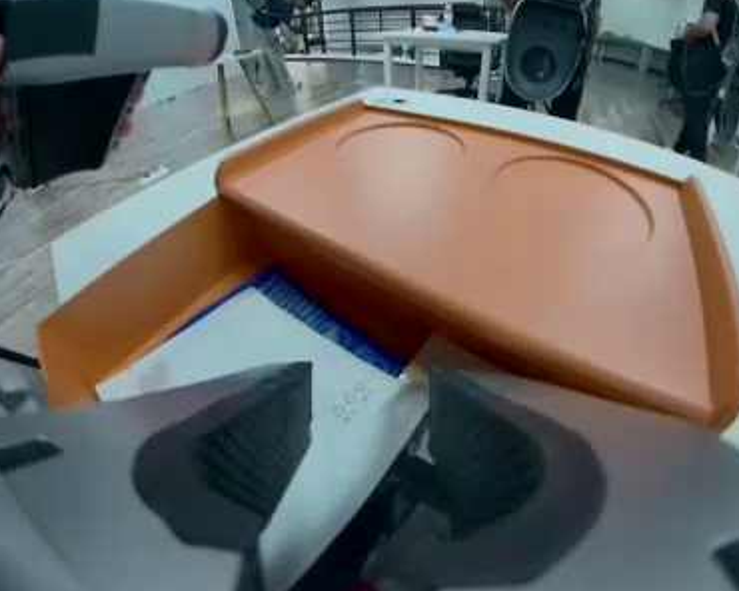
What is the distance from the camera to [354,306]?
5.49 inches

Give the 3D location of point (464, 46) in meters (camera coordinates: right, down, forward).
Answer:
(0.602, -1.493, 1.394)

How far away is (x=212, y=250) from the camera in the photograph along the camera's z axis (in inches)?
6.57

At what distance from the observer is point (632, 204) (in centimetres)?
11.5

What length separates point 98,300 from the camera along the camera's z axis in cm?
12.5

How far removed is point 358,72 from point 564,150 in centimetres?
454.8

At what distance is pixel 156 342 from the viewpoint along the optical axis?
0.160 m

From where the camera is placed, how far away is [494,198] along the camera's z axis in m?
0.127

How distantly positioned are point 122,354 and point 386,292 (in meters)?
0.155

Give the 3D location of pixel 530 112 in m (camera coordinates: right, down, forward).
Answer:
(0.255, -0.271, 0.375)

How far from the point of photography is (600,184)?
0.128 m

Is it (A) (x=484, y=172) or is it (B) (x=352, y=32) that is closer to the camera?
(A) (x=484, y=172)

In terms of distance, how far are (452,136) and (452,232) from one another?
97mm

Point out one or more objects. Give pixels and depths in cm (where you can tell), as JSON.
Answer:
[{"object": "orange tray", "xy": [110, 298], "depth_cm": 12.9}, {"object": "white packet", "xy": [352, 436]}]

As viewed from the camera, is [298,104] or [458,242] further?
[298,104]

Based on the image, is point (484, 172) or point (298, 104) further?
point (298, 104)

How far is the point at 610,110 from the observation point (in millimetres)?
2353

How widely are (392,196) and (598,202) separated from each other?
0.100m
